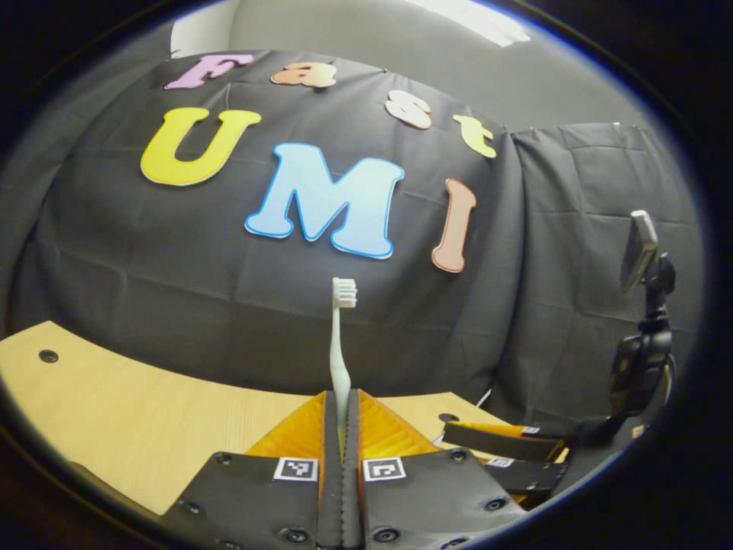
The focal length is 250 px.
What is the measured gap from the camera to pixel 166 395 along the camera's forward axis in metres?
0.298

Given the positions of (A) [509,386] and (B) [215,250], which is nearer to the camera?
(B) [215,250]

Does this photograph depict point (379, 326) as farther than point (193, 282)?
Yes

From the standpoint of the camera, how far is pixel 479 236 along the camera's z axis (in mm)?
841

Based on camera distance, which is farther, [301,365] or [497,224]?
[497,224]

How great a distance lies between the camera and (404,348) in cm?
71.2

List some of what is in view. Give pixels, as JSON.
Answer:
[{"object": "wooden desktop", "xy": [158, 428]}]

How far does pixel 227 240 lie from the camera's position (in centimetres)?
53.7

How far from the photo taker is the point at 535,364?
2.284 ft

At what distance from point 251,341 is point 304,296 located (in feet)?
0.633

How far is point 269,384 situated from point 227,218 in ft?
1.689

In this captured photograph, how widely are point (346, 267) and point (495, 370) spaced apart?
79.9 centimetres

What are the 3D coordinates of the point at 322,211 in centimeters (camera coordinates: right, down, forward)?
(-11.6, -19.4, 63.2)

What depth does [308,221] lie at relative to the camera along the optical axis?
61.9 centimetres

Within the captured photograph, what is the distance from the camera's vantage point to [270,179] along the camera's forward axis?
585 mm

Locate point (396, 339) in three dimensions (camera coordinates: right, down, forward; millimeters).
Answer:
(93, 217, 700)

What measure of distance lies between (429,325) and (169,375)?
2.456 ft

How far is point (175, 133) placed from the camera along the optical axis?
450 millimetres
